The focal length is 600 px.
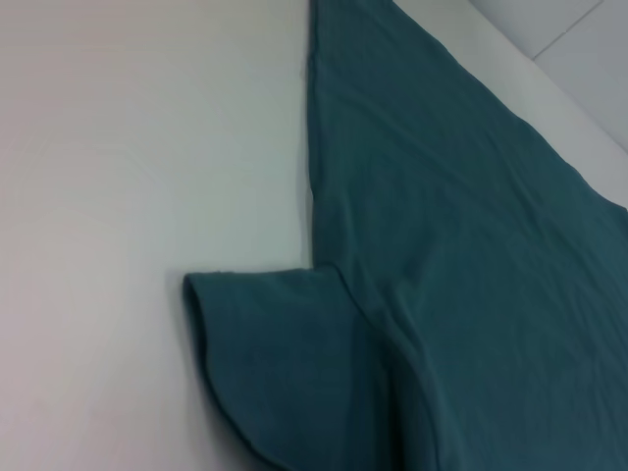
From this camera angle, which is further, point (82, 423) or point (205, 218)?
point (205, 218)

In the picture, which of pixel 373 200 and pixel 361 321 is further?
pixel 373 200

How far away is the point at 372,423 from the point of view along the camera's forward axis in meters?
0.242

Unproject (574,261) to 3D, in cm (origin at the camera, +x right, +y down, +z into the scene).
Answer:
(24.1, 2.0, 54.5)

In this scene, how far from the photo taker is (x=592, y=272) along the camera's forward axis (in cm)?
56.5

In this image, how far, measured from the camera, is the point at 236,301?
23.0 cm

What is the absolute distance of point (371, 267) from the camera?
306mm

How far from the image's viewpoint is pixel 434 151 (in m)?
0.464

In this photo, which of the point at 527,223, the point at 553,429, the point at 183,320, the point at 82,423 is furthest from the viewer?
the point at 527,223

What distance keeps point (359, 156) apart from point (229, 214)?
13.7cm

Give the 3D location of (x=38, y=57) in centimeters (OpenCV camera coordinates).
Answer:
(-10.5, -7.1, 23.5)

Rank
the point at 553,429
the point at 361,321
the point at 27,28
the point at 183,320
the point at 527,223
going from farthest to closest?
the point at 527,223 → the point at 553,429 → the point at 361,321 → the point at 27,28 → the point at 183,320

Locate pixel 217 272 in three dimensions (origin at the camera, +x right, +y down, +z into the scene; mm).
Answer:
(-35, 13, 234)

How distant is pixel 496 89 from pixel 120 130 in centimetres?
58.1

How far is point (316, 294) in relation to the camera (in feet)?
0.875

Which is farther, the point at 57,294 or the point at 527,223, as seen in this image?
the point at 527,223

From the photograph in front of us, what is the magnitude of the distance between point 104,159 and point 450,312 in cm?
20.4

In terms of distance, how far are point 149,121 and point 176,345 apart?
10.7cm

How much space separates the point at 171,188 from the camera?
243mm

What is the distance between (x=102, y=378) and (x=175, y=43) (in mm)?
192

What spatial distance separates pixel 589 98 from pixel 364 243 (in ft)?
2.983

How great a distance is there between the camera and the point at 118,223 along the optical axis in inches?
8.45

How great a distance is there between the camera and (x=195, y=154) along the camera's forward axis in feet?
0.877
